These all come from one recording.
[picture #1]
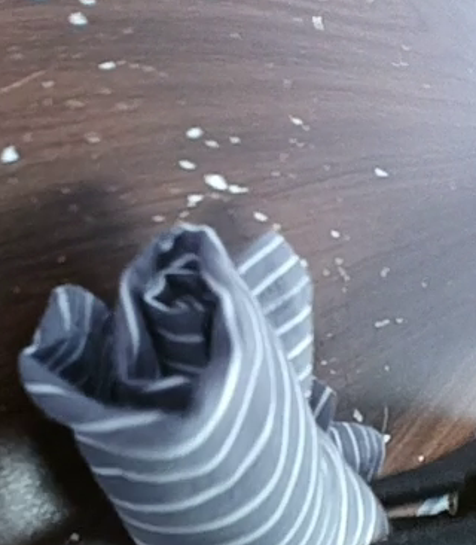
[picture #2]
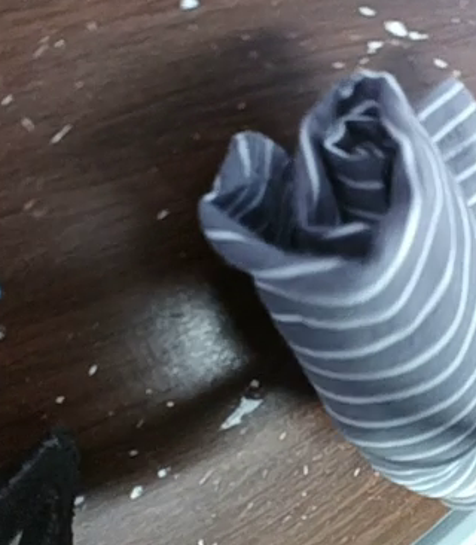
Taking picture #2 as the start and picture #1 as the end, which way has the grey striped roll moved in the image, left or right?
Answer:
left
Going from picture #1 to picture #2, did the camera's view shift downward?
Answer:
yes
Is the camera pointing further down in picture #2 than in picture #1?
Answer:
yes
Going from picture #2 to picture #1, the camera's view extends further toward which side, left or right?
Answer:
right
